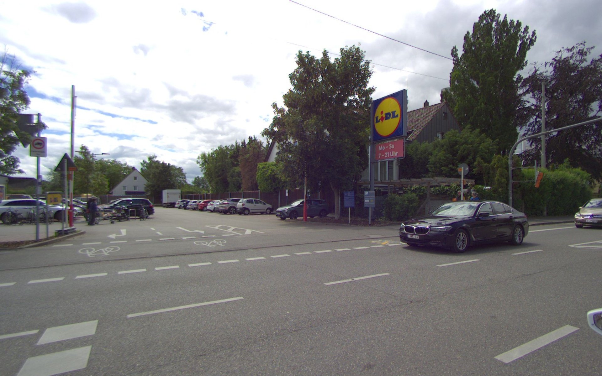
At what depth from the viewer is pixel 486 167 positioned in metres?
24.1

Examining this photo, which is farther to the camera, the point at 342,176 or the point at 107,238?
the point at 342,176

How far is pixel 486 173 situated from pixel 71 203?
2584 centimetres

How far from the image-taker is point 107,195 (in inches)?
2871

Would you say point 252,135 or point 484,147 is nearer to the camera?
point 484,147

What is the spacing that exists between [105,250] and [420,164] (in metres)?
24.8

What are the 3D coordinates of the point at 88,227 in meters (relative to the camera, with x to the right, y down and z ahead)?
(-11.63, 1.91, 16.70)

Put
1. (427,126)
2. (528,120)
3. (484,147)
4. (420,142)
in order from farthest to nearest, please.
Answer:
(528,120) → (427,126) → (420,142) → (484,147)

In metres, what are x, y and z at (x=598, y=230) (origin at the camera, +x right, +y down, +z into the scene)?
(12.68, 1.68, 13.27)

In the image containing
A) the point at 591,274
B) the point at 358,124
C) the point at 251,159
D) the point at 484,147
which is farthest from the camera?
the point at 251,159

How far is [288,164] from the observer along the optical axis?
18143 millimetres

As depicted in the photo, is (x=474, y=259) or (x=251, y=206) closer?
(x=474, y=259)

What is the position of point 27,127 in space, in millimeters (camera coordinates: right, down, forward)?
(-8896, -1930, 9941)

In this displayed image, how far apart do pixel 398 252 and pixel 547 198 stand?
73.6ft

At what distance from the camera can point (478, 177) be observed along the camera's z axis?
23926mm

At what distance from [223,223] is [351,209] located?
9722mm

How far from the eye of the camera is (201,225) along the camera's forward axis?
55.4 feet

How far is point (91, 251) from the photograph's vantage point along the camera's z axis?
8481 mm

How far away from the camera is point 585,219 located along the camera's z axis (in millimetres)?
16612

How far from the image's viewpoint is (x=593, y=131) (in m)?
36.4

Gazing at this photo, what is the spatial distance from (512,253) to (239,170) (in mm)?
35306

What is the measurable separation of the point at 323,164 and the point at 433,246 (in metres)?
9.85

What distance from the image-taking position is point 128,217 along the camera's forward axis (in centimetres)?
2301
